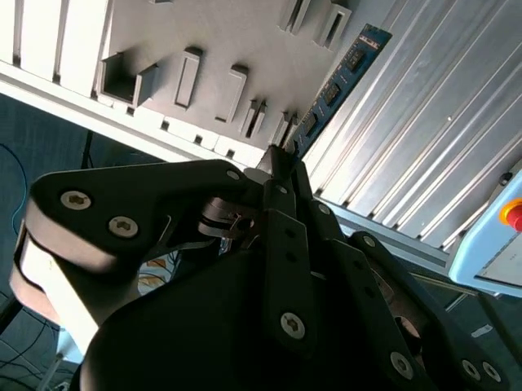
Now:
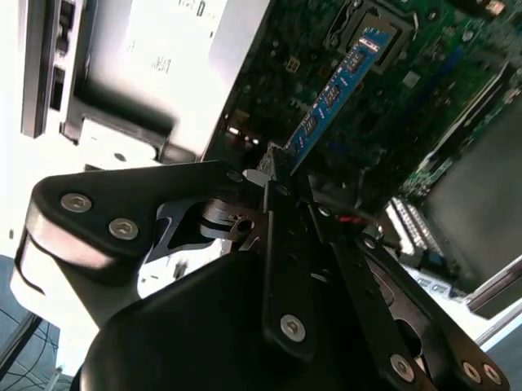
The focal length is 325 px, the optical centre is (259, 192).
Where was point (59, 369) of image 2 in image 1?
[60, 355]
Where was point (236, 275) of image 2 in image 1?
on the gripper
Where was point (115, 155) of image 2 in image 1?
out of view
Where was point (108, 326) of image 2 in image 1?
on the gripper
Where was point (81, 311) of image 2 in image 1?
on the gripper
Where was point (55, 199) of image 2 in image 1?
on the gripper
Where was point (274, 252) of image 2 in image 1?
on the gripper
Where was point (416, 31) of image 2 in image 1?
out of view
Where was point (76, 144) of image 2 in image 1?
out of view
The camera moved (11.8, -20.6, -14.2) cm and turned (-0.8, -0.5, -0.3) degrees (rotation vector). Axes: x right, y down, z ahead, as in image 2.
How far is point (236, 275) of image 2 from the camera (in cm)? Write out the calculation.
Same point in image 1: it moves with the camera, so can't triangulate
Depth by eye ≈ 8.2 cm
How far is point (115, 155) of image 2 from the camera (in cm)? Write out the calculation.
Same point in image 1: out of view, so can't triangulate
Depth by eye ≈ 19.4 cm
